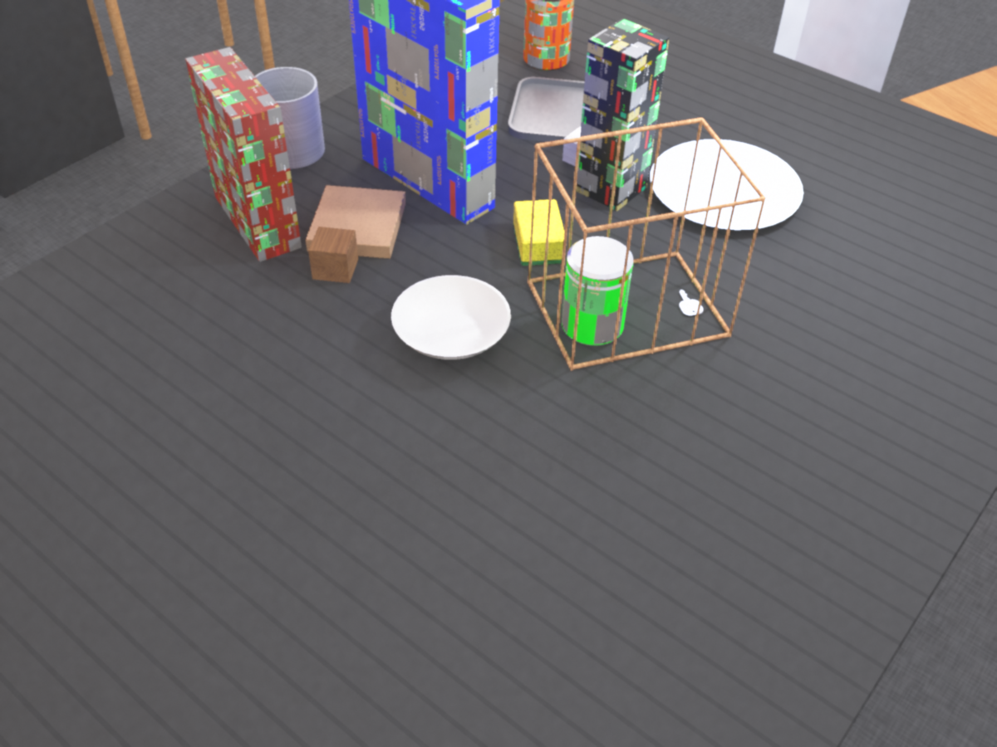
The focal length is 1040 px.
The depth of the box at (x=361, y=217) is 1.35 m.
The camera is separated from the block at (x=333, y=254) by 1.25 m.
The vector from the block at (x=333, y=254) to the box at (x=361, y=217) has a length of 0.11 m.
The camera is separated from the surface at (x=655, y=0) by 3.50 m.
